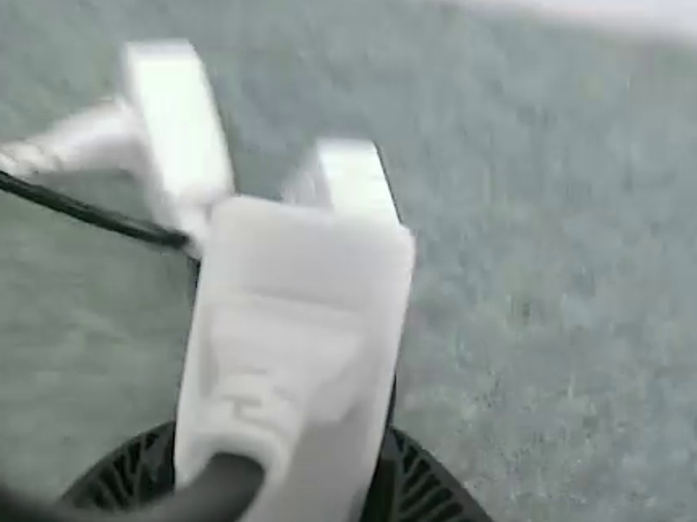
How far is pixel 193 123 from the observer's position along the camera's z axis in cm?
22.8

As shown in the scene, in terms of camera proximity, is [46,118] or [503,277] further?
[503,277]

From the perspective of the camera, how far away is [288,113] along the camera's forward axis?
0.29m

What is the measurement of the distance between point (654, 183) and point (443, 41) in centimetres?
12.0

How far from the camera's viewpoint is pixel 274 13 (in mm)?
322

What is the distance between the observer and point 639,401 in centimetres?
27.3

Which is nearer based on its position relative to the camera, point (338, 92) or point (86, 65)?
point (86, 65)

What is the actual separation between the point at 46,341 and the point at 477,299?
0.15 meters

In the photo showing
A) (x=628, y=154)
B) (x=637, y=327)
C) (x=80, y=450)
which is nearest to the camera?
(x=80, y=450)

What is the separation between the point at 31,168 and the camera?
0.750ft

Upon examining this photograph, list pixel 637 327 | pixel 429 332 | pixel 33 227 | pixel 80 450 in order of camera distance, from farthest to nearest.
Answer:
pixel 637 327, pixel 429 332, pixel 33 227, pixel 80 450

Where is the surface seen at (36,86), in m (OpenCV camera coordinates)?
(-0.107, -0.060, 0.248)

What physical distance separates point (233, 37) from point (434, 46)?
0.338ft

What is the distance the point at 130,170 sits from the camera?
0.23 meters

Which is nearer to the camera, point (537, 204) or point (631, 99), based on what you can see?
point (537, 204)

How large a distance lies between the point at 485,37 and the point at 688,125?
0.386 ft

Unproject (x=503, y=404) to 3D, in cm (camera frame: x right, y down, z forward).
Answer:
(5.2, 4.9, 24.6)

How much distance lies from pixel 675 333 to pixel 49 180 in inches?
9.63

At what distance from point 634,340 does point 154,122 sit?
198mm

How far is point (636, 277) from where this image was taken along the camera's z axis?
0.31m

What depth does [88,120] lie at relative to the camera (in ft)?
0.81

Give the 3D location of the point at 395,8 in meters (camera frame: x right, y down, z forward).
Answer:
(0.022, -0.120, 0.359)

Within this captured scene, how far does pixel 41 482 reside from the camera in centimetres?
17.6
